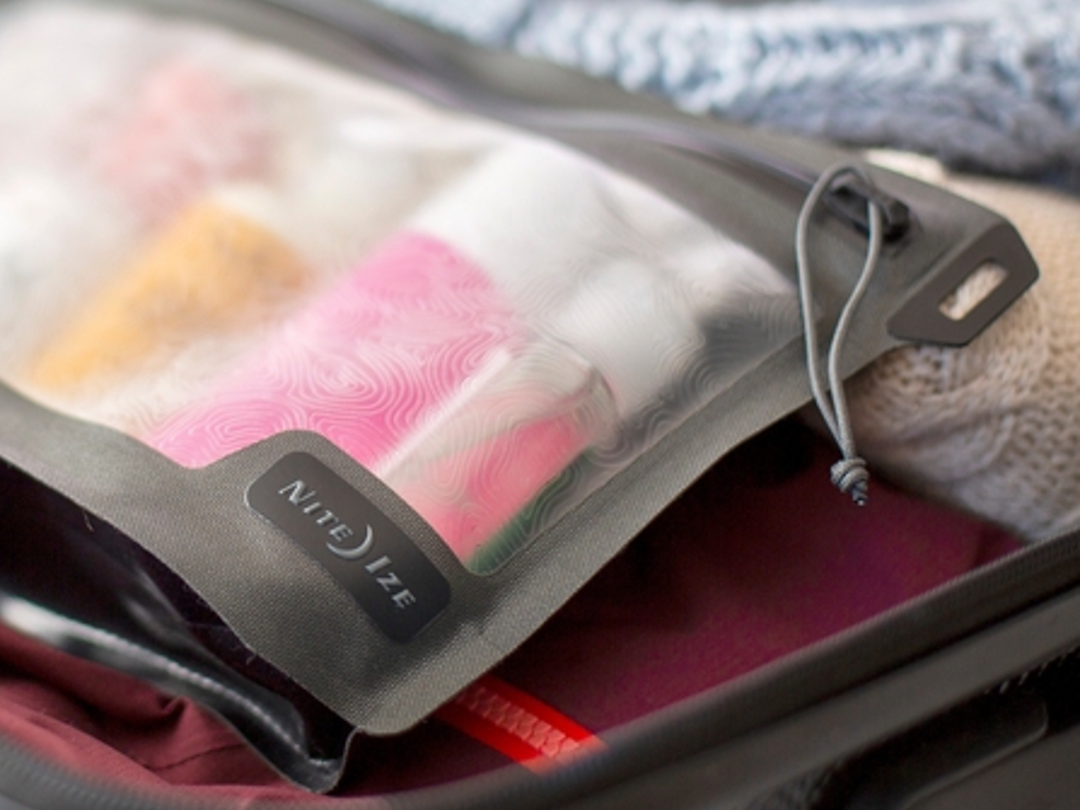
Operator: How far apart are the clear zip pouch at (x=291, y=334) and the drawstring cord at (x=810, y=322) in real space, point to point? (in centimetres)
Robot: 9.6 cm.
Operator: The pouch label at (x=351, y=542) — depth? (in centimetres)
Robot: 41.0 cm.
Operator: what depth is the plastic pull tab at (x=953, y=276) at
(in centimetres)
Robot: 43.6 cm.
Operator: Is the separation between the toiletry bottle at (x=411, y=313) and the camera under 20 cm?
Robot: No.
Operator: i need the depth for the drawstring cord at (x=810, y=322)
(in centimetres)
Robot: 43.2 cm.
Operator: Roughly how far is the toiletry bottle at (x=411, y=313) from the point at (x=66, y=654) in the actual scene? (in centimetres)
Robot: 9.1 cm.
